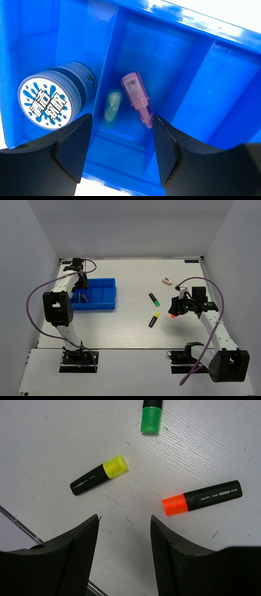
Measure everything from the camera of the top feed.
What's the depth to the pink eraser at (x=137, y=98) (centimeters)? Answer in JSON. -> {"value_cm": 20.9}
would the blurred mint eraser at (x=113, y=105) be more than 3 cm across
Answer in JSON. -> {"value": false}
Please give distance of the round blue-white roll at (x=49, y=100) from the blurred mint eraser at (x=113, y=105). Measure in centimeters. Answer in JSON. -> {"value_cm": 8.4}
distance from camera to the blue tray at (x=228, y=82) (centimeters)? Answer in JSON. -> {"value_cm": 19.5}
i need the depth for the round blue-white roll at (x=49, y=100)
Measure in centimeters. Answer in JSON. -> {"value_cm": 16.4}
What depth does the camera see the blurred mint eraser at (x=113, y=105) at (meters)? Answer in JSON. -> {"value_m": 0.220}
